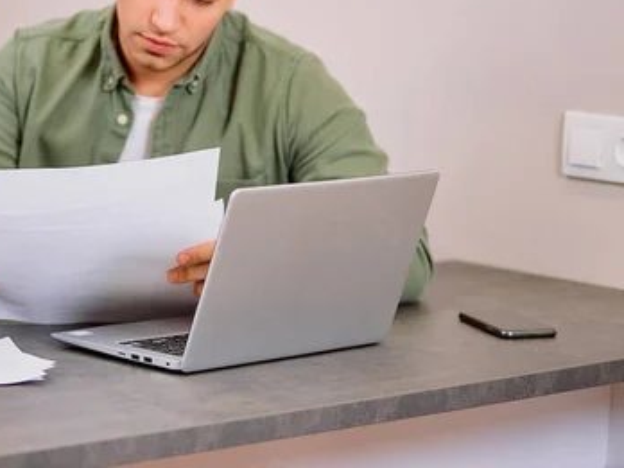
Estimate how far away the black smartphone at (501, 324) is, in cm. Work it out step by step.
Edges: (461, 322), (555, 327)
Physical size parallel to the image plane ~ 11.4 cm
Size in pixels = sqrt((555 - 461)**2 + (327 - 322)**2) = 94 px
Focal length ~ 1710 px
Depth = focal length * physical size / size in pixels = 1710 * 11.4 / 94 = 207.4 cm
